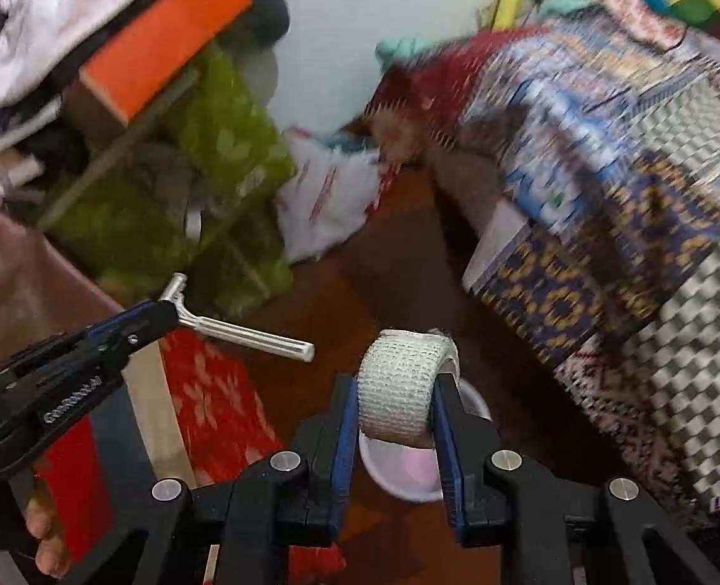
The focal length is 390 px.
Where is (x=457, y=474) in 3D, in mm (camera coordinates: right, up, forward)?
(20, -38, 73)

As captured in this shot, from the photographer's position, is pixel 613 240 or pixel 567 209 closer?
pixel 613 240

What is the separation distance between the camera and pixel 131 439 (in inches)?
18.38

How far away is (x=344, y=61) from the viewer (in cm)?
97.6

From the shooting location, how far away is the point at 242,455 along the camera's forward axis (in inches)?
22.95

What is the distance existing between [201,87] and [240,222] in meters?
0.353

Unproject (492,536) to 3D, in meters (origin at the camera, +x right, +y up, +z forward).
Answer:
(0.024, -0.047, 0.060)

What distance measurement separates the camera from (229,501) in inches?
2.57

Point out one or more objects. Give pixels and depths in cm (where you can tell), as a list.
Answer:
- silver disposable razor [238, 331]
- small white bin [406, 472]: 63.0 cm

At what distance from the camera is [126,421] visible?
484 mm

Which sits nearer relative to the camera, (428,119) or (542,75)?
(542,75)

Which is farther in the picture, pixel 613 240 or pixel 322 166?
pixel 322 166

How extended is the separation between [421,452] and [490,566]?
0.253m

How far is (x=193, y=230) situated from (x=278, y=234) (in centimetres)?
32.2

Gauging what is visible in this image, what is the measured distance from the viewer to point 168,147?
0.535 m

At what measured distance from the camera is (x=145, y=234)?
58.6 centimetres

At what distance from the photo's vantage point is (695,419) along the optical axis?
23.0 centimetres
